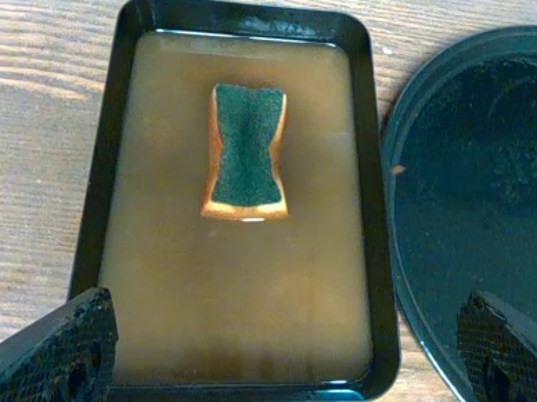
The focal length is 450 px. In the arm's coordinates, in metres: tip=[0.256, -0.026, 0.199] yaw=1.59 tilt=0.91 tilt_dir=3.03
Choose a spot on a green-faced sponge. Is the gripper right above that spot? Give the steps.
Green-faced sponge: pixel (247, 112)
Spot straight below the gripper: (233, 345)
Error right in the image ≈ -0.001 m
Error up in the image ≈ 0.148 m
Image right, in the arm's axes = (cos(yaw), sin(yaw)) = (cos(1.59), sin(1.59)) = (-0.019, 1.000)
Image up, in the arm's axes = (-sin(yaw), cos(yaw)) = (-1.000, -0.019)
Move = error right * image right + error up * image up = -0.001 * (-0.019, 1.000) + 0.148 * (-1.000, -0.019) = (-0.148, -0.004) m
Goal = tip + move = (0.256, -0.026) + (-0.148, -0.004) = (0.108, -0.030) m
Distance to move = sqrt((-0.148)^2 + (-0.004)^2) = 0.148 m
Lined up (within 0.02 m)? 0.148 >= 0.02, so no
